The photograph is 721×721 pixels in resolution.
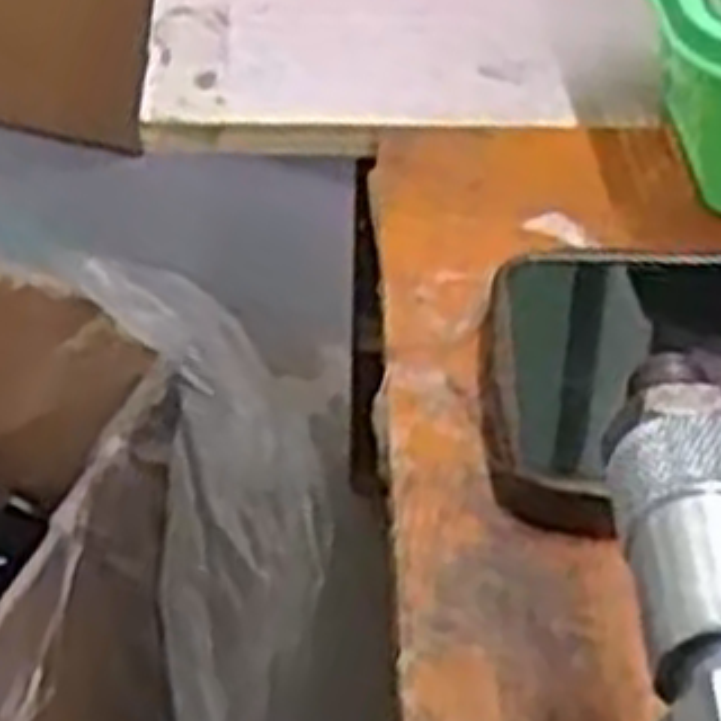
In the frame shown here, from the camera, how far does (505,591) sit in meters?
0.332

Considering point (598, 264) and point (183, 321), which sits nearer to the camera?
point (598, 264)

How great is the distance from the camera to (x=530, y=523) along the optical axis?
1.134 feet

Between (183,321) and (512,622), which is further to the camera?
(183,321)

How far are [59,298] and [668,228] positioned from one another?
1.478 ft

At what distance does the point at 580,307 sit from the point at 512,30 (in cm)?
10.6

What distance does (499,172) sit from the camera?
0.438 m

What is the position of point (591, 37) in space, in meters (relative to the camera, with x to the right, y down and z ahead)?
(0.067, -0.094, 0.492)

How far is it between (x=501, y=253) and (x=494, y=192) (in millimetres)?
27

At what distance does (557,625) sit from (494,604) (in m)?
0.013

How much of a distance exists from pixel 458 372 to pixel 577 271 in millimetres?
48

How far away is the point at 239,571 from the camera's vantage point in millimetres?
644

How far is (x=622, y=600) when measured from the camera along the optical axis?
33.1 cm

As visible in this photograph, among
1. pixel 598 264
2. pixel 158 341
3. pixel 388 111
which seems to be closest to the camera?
pixel 598 264

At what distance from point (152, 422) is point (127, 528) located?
5.6cm

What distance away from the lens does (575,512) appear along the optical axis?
342mm

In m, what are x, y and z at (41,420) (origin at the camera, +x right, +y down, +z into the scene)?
(-0.159, 0.030, 0.846)

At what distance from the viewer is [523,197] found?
16.82 inches

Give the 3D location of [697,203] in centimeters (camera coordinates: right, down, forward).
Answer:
(8.3, -3.9, 42.2)

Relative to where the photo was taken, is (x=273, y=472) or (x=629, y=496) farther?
(x=273, y=472)

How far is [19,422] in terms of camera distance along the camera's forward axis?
0.852 meters

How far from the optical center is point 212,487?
68.2cm

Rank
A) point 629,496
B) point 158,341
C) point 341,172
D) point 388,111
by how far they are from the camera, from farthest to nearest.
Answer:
point 341,172, point 158,341, point 388,111, point 629,496
